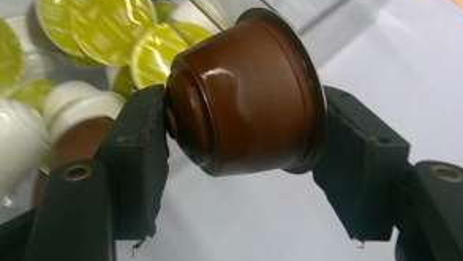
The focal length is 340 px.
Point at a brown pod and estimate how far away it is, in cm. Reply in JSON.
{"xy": [247, 114], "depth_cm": 8.3}
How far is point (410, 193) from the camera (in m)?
0.067
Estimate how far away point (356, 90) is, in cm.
28.3
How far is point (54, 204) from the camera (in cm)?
5.9
